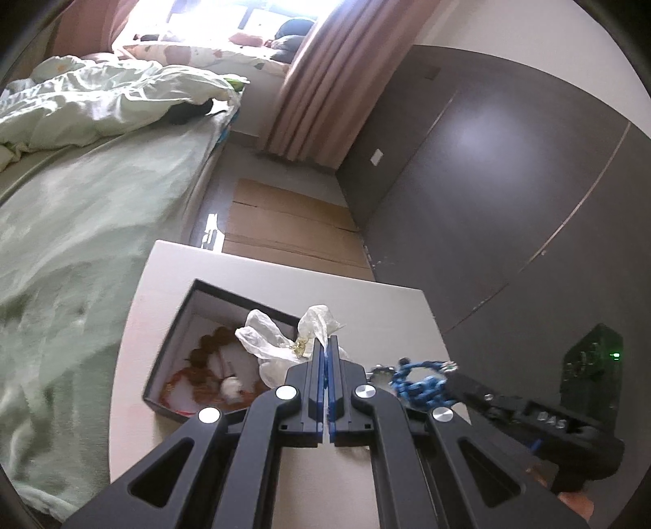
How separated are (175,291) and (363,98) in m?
1.603

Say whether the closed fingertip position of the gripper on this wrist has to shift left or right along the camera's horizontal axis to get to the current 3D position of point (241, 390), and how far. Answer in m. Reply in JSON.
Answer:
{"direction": "left", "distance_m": 0.073}

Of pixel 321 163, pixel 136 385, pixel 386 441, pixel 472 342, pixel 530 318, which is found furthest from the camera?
pixel 321 163

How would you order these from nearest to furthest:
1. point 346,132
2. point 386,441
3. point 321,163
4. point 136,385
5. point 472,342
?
point 386,441
point 136,385
point 472,342
point 346,132
point 321,163

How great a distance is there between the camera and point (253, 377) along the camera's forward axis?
0.737 feet

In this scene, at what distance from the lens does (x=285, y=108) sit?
4.091ft

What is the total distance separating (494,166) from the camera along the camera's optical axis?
2.057 ft

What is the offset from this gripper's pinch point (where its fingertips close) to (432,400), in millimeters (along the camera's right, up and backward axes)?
(86, -62, -39)

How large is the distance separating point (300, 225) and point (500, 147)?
93.8cm

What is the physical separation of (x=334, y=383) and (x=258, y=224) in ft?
3.467

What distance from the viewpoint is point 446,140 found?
0.829m

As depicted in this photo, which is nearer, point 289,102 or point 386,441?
point 386,441

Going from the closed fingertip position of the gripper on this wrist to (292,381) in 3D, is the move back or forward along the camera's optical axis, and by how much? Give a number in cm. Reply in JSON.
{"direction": "back", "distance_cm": 4.2}

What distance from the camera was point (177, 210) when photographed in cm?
39.1

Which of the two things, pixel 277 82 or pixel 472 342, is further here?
pixel 277 82

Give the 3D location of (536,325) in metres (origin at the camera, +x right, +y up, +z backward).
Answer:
(0.548, -0.121, -0.465)

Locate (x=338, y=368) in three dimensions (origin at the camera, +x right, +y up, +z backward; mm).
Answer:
(5, -35, -94)

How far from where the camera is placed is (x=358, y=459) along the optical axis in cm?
20.8

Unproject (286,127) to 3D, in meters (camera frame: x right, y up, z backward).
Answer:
(-0.239, 0.940, -1.329)

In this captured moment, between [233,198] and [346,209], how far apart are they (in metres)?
0.685

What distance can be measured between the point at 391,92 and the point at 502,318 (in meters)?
1.420

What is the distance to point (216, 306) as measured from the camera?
0.221m

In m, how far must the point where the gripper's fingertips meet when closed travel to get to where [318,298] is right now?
0.201

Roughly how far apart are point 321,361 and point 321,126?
1.635m

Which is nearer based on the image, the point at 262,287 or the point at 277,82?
the point at 262,287

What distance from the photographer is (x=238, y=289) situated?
283 millimetres

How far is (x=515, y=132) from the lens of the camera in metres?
0.532
